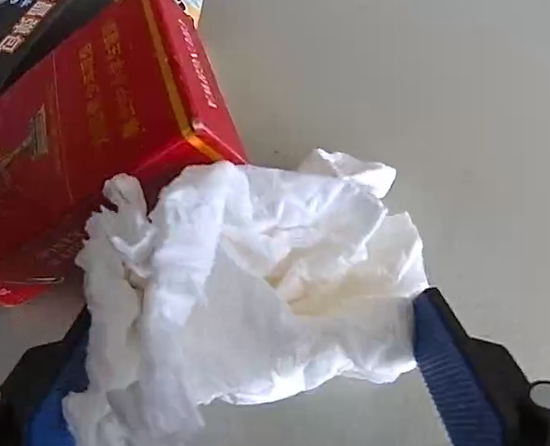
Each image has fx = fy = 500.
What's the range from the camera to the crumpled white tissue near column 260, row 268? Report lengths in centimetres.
10.4 centimeters
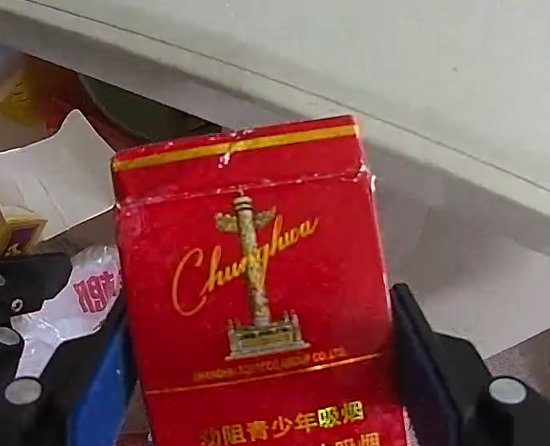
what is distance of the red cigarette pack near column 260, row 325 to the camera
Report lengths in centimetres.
9.7 centimeters
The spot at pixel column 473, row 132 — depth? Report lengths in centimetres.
16.4 centimeters
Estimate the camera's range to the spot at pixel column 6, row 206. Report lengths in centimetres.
14.4 centimeters
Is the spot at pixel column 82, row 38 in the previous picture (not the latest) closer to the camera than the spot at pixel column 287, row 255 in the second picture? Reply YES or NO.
NO
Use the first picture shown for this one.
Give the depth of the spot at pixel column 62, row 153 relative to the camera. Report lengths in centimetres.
11.0 centimeters
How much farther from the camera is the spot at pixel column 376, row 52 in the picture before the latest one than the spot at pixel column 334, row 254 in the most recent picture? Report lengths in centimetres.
8.6 centimeters
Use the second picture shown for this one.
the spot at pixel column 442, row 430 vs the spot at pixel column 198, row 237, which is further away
the spot at pixel column 198, row 237
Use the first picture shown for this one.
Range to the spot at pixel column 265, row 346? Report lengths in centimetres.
9.9 centimeters
